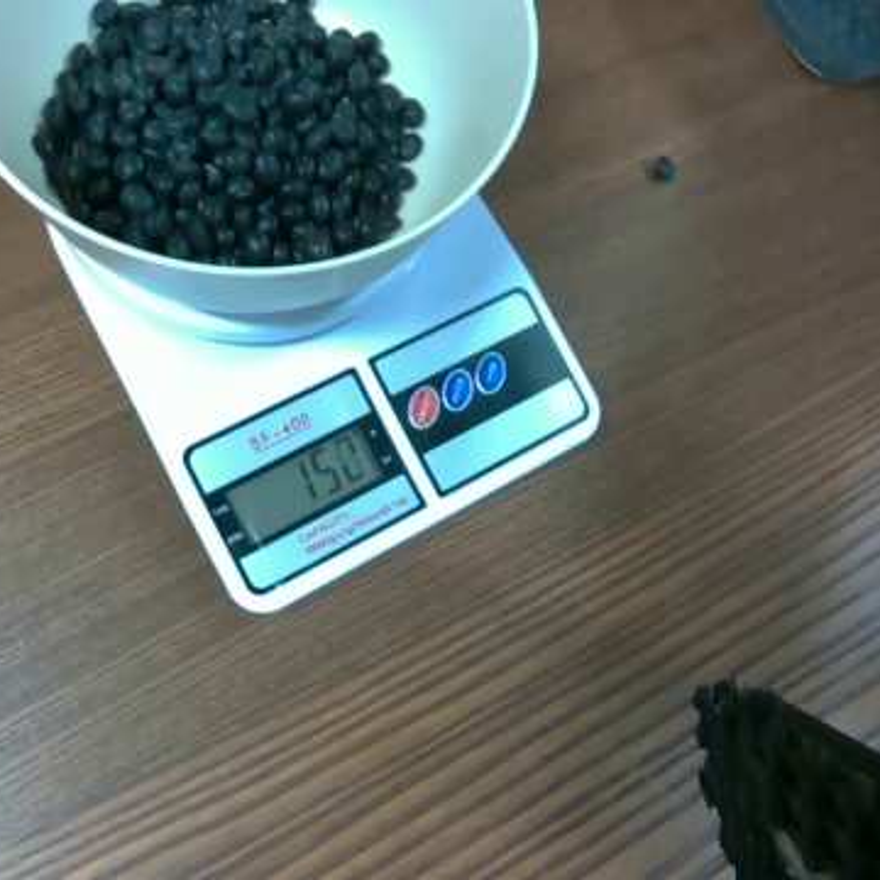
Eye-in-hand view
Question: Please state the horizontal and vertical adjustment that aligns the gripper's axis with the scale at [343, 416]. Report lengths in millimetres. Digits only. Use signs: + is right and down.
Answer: (-4, 42)

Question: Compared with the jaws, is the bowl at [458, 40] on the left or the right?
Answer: right

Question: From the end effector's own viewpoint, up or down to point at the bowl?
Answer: up

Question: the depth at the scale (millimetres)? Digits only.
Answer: 278

